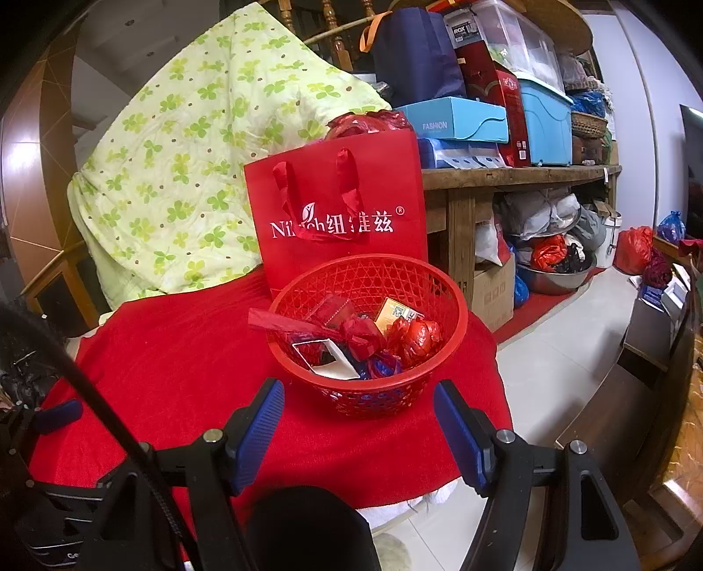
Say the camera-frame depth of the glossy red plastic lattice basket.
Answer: Somewhere near 0.446 meters.
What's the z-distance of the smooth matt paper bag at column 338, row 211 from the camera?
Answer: Somewhere near 0.458 meters.
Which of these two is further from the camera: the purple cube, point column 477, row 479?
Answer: This photo doesn't show any purple cube.
